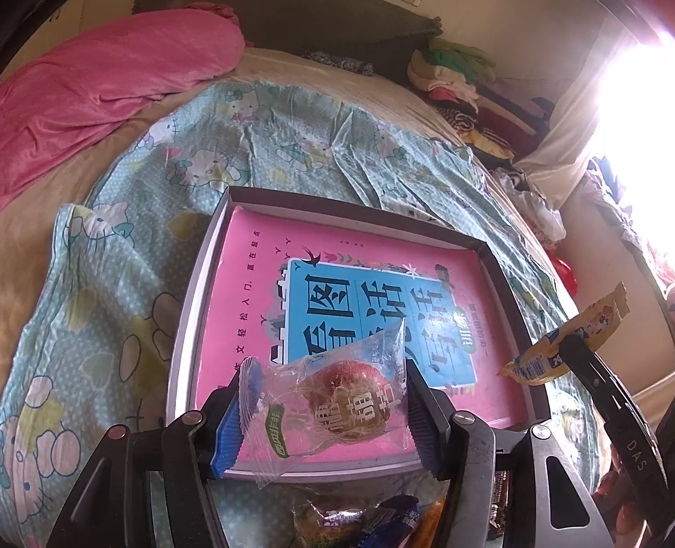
the pink book at [248, 264] vs the shallow box at [190, 309] closest:
shallow box
nearer to lens (the red-brown candied fruit at [337, 398] / the Hello Kitty sheet at [115, 300]):
red-brown candied fruit
which farther the spot at [463, 346] vs the spot at [383, 444]:
spot at [463, 346]
sensor-to-spot at [463, 159] distance (inches):
24.0
